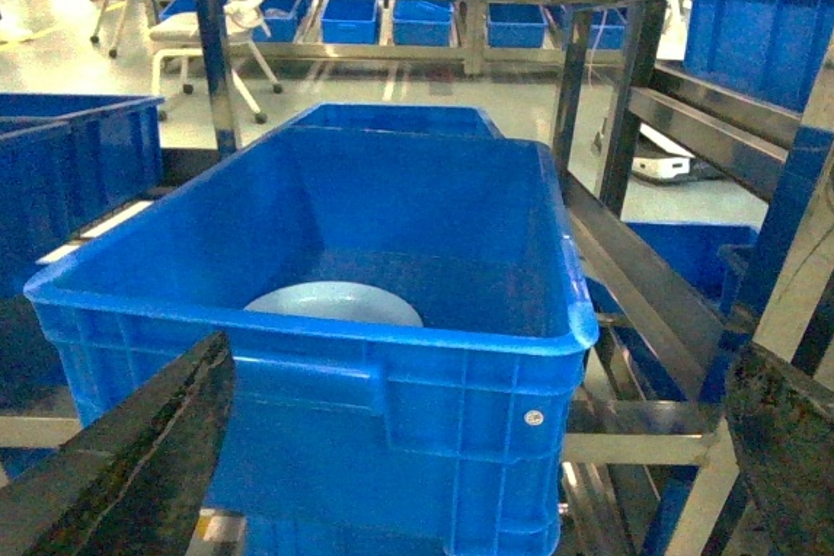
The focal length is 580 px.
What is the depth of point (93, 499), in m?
0.064
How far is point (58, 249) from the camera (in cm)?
86.3
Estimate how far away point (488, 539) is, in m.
0.348
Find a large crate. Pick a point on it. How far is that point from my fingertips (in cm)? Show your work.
Where the fingertips would meet: pixel (479, 355), depth ≈ 10.1 cm
Large crate: pixel (357, 418), depth ≈ 31.9 cm
Forward = object depth - fingertip depth = 31.9 - 10.1 = 21.8 cm
Right of the fingertips ≈ -4.8 cm
Down from the fingertips ≈ 8.4 cm
Distance = sqrt(forward^2 + right^2 + down^2) = sqrt(21.8^2 + (-4.8)^2 + 8.4^2) = 23.9 cm
